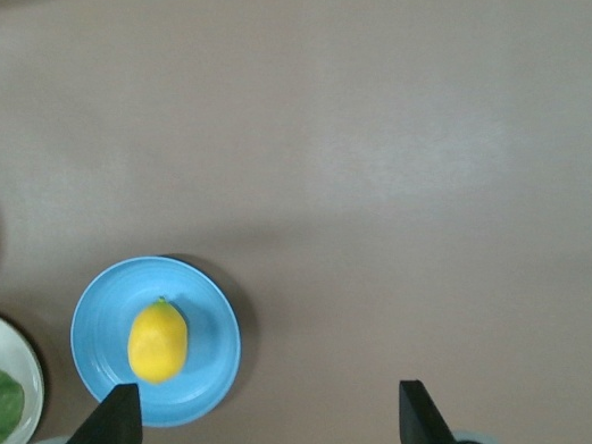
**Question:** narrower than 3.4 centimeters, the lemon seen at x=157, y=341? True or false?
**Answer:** false

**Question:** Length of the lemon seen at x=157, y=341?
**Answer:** About 8.8 centimeters.

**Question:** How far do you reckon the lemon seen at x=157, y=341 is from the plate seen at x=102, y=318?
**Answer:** About 10.4 centimeters.

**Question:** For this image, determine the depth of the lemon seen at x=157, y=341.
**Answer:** I'd say 46.1 centimeters.

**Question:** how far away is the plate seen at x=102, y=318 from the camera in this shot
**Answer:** 52.0 centimeters.

